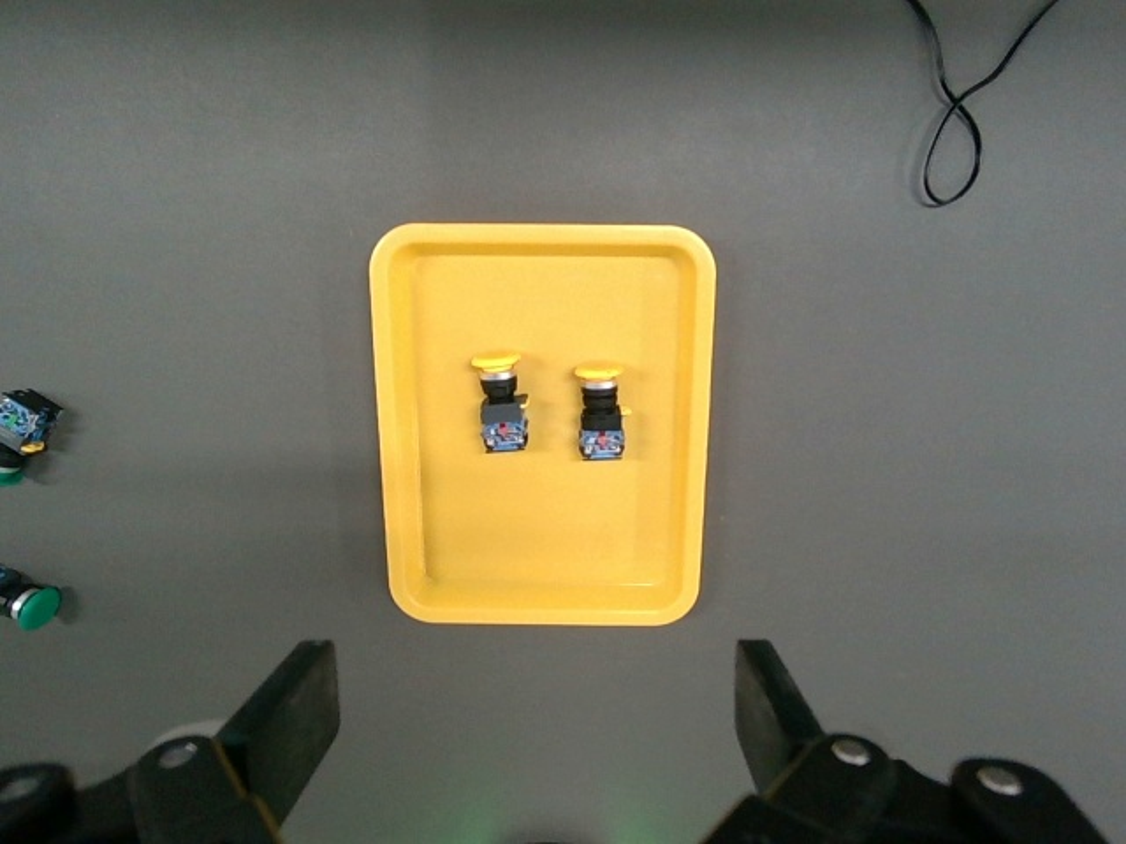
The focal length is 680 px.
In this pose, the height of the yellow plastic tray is 32 mm.
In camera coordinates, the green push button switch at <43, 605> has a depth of 604 mm.
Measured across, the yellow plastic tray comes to 264 mm.
